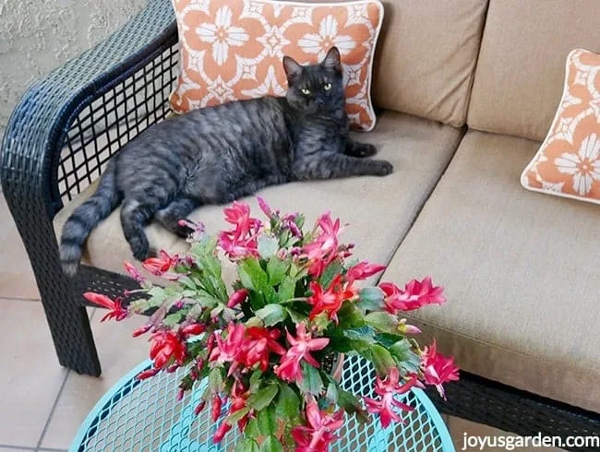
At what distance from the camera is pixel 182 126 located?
1615 mm

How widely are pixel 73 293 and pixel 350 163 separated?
667 mm

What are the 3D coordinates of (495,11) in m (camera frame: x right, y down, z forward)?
(0.44, -0.48, 1.61)

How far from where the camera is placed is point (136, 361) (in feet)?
5.75

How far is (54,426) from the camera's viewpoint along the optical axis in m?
1.61

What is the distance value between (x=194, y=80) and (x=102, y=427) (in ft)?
2.91

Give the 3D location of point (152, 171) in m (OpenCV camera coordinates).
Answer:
(-0.31, -0.12, 1.53)

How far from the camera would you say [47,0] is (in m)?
2.19

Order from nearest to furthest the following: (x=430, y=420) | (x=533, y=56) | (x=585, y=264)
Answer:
(x=430, y=420), (x=585, y=264), (x=533, y=56)

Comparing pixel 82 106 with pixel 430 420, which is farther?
pixel 82 106

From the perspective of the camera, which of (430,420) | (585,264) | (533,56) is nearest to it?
(430,420)

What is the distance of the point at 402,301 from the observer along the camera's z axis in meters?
0.89

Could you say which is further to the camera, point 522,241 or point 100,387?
point 100,387

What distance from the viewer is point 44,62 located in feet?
7.60

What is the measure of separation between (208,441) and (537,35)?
3.62ft

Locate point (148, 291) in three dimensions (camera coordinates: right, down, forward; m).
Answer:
(-0.19, 0.08, 0.92)

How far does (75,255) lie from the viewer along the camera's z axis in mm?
1425

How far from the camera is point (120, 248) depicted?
1430mm

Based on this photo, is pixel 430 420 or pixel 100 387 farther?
pixel 100 387

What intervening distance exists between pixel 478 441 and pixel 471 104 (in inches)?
30.5

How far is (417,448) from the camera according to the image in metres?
1.30

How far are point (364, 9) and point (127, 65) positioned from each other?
21.4 inches

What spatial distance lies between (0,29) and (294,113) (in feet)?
3.66
